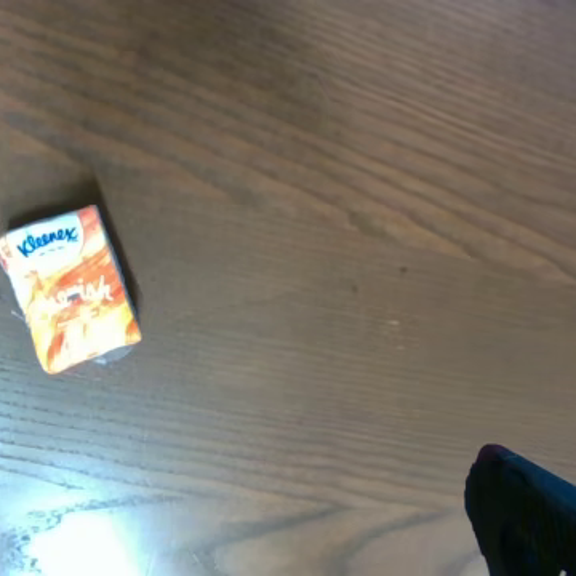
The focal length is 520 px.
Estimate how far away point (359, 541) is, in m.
0.352
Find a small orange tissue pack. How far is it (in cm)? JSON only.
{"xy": [56, 255], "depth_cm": 25.6}
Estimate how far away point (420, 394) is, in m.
0.357
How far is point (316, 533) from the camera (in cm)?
34.3
